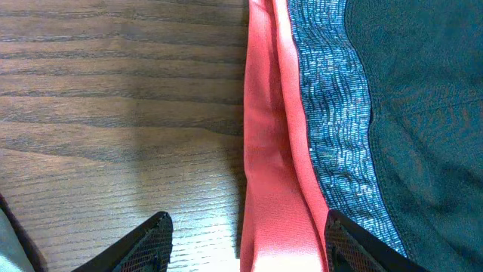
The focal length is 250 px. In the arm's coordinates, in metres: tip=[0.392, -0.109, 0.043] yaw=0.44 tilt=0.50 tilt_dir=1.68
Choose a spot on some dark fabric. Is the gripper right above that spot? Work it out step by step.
Dark fabric: pixel (416, 38)
Going straight down, the gripper lands at: (225, 194)
Gap right in the picture ≈ 0.124 m
Gap up in the picture ≈ 0.102 m
Picture right, in the arm's axes = (cos(yaw), sin(yaw)) = (cos(0.44), sin(0.44)) = (0.905, 0.426)
Picture up, in the arm's axes = (-sin(yaw), cos(yaw)) = (-0.426, 0.905)
Move = gap right × picture right + gap up × picture up = 0.124 × (0.905, 0.426) + 0.102 × (-0.426, 0.905) = (0.069, 0.145) m
Goal = tip + move = (0.392, -0.109) + (0.069, 0.145) = (0.461, 0.036) m
Distance to move = √(0.069² + 0.145²) = 0.161 m
Lined up (within 0.02 m)? 0.161 ≥ 0.02, so no
